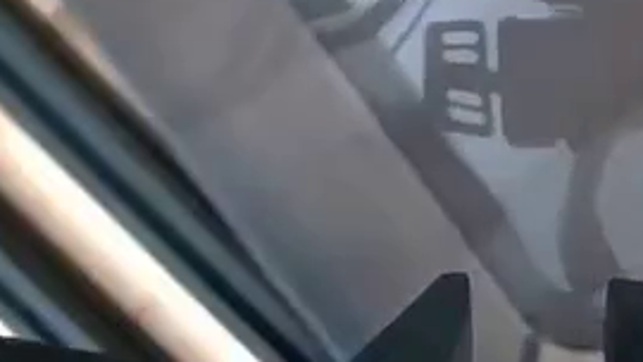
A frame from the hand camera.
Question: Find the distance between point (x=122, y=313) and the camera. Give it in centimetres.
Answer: 25.0 centimetres

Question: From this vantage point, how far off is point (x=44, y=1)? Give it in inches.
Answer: 9.7 inches

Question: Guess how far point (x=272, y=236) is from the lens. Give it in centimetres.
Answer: 24.5 centimetres

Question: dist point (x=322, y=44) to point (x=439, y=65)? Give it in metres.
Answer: 0.034 metres

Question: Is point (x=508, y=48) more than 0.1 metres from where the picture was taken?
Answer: Yes

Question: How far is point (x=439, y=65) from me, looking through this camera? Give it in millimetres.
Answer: 214 millimetres

